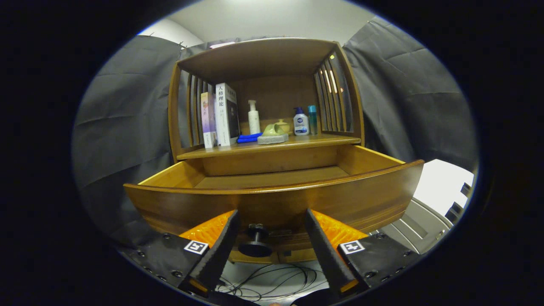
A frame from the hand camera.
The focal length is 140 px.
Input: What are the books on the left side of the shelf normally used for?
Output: They are normally used for reading.
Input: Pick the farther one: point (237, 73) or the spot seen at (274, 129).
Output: Point (237, 73)
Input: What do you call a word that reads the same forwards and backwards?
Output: A palindrome
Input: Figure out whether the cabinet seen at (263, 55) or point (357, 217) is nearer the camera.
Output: Point (357, 217)
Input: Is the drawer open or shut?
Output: The drawer is pulled open.
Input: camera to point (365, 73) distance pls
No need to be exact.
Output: 87 cm
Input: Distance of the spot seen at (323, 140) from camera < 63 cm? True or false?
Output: True
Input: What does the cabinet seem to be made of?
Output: It seems to be made of brown wood.
